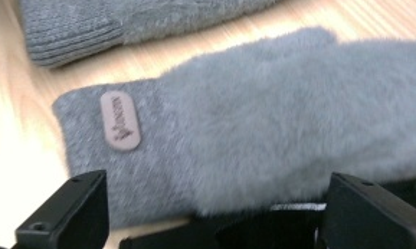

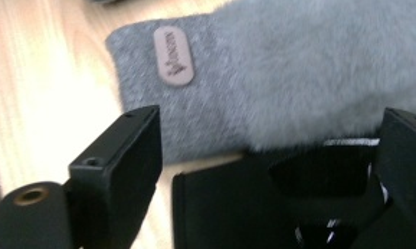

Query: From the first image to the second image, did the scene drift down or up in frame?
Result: up
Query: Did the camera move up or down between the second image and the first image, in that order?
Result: up
